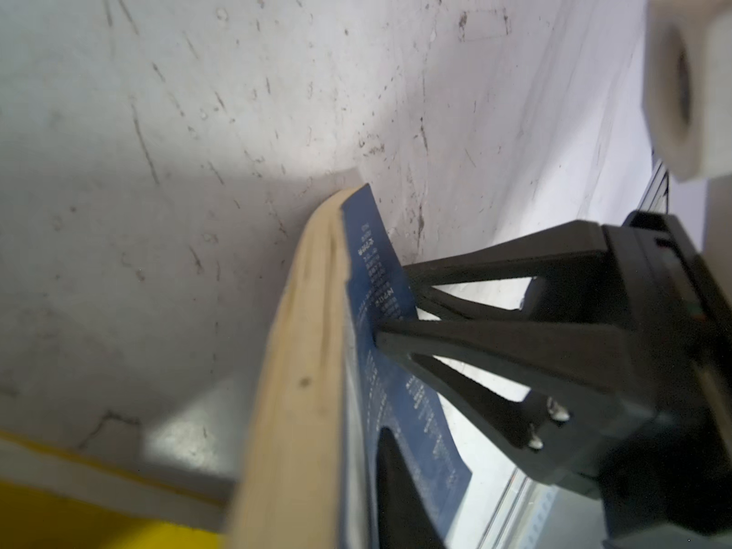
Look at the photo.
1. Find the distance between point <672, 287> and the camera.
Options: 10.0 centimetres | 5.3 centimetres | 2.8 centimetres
10.0 centimetres
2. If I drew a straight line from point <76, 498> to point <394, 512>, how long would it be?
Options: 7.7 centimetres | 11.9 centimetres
7.7 centimetres
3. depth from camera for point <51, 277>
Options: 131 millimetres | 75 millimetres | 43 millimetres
75 millimetres
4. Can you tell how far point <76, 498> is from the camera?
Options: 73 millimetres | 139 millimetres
73 millimetres
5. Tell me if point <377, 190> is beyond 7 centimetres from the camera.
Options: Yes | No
Yes
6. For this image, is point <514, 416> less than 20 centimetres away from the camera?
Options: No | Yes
Yes
